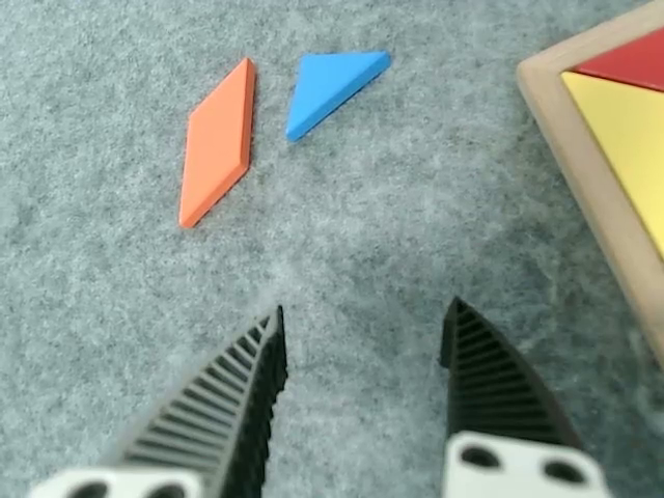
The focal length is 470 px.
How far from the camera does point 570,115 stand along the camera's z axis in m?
0.149

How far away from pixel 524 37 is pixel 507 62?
11mm

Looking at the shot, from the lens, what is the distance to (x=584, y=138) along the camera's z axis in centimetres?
14.6

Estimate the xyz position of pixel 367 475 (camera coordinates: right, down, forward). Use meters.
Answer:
(0.015, 0.079, 0.162)

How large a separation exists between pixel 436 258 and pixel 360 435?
67 millimetres

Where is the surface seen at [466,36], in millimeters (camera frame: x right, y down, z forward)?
(55, -79, 180)

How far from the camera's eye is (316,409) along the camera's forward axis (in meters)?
0.169

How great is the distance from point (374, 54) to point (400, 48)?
11 millimetres

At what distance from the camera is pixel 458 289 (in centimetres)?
16.1

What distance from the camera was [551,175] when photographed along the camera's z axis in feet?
0.522

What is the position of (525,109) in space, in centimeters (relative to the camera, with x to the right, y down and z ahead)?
(7.1, -4.7, 16.5)

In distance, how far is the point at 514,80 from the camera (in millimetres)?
169

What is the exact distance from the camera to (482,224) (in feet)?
0.534

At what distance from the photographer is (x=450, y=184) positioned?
166 mm

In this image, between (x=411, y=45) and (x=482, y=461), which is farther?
(x=411, y=45)

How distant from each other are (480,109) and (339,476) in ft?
0.456

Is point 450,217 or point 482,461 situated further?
point 450,217

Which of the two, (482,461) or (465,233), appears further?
(465,233)

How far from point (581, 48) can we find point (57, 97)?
0.255m

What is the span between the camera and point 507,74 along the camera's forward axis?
0.562ft
